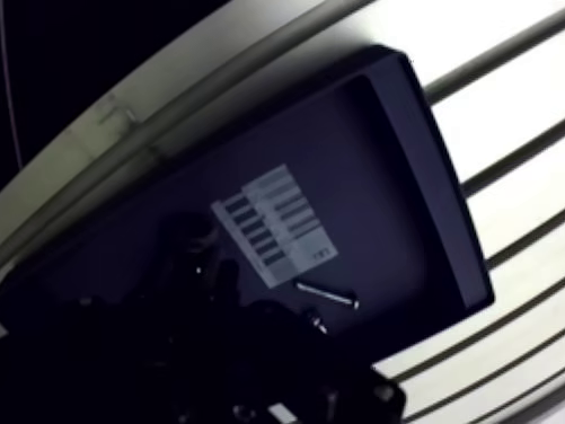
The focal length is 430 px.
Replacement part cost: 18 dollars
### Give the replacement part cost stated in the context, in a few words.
18 dollars

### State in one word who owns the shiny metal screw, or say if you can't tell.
Unknown

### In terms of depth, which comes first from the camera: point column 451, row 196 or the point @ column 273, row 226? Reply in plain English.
It looks like point column 451, row 196 is nearer.

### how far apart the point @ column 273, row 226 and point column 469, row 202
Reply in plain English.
Roughly 9.5 centimeters in a straight line.

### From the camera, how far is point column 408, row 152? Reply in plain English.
14.9 centimeters from the camera.

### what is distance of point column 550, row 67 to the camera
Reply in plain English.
Point column 550, row 67 sits about 16.4 centimeters away.

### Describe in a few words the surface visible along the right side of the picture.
A pale, slatted surface

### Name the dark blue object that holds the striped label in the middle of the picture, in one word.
Bin

